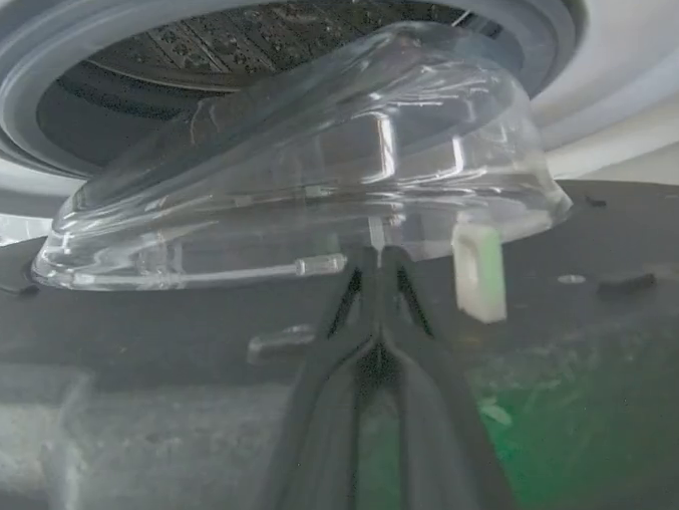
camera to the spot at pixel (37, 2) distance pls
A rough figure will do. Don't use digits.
Fourteen centimetres.
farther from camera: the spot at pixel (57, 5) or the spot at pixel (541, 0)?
The spot at pixel (541, 0).
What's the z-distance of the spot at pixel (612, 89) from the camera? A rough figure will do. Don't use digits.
Twenty-nine centimetres.
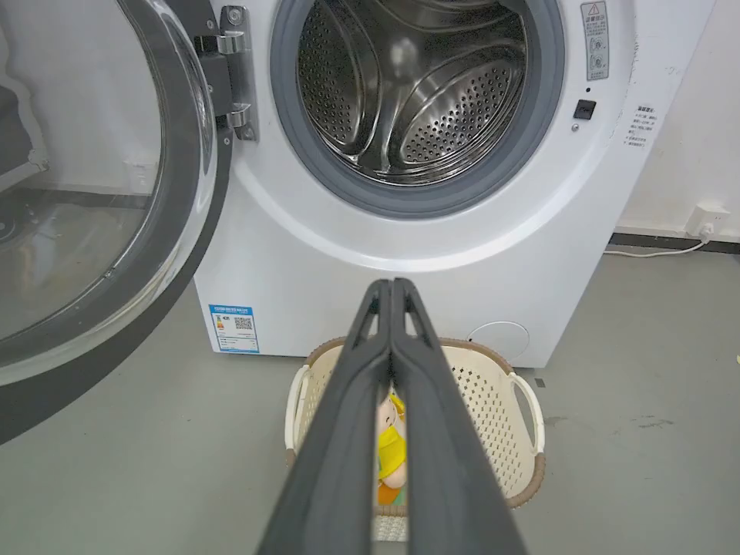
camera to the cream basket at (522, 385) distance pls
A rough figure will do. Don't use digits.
Forty-eight centimetres.
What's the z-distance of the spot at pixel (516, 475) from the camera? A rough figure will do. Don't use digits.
Forty-five centimetres.
